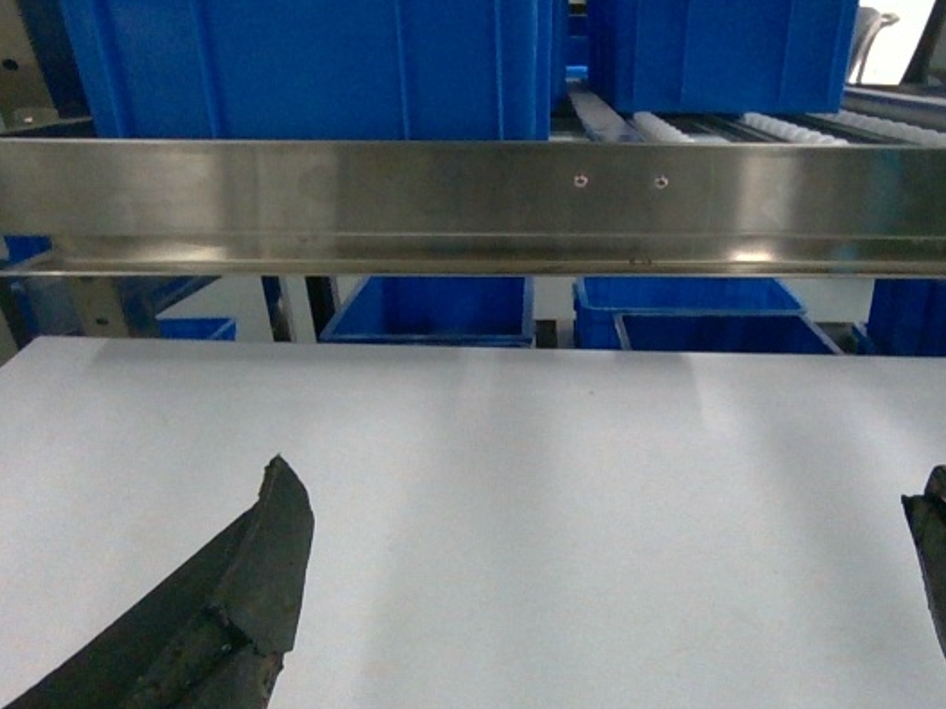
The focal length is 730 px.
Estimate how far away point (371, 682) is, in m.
0.354
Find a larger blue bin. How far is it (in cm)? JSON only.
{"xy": [303, 18], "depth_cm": 47.9}
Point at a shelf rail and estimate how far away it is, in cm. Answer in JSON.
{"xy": [500, 198], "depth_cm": 51.7}
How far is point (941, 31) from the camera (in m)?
1.888
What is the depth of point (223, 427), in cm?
52.5
